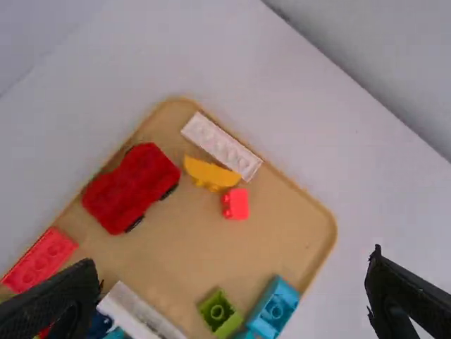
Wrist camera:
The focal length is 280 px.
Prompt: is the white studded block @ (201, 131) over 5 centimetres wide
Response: no

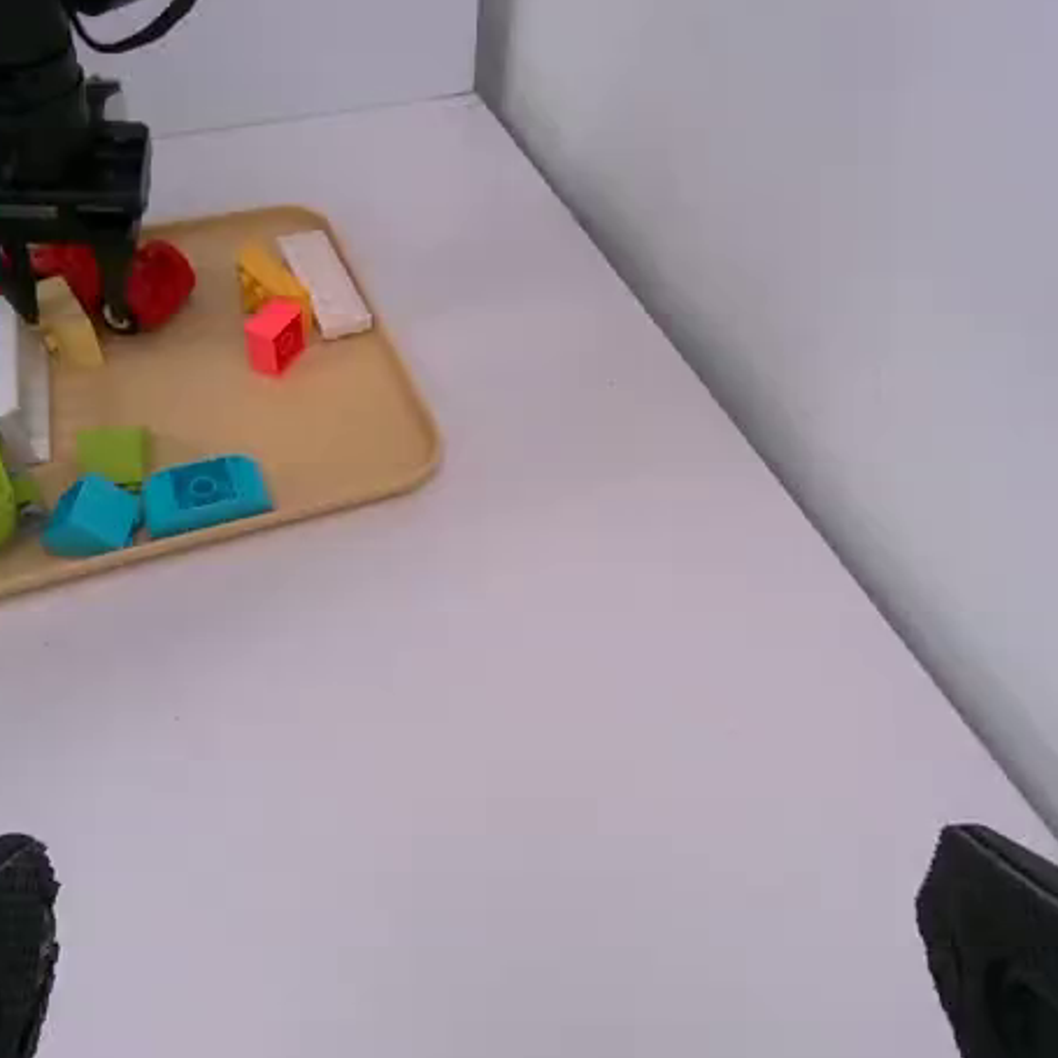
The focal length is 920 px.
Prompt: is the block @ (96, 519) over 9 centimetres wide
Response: no

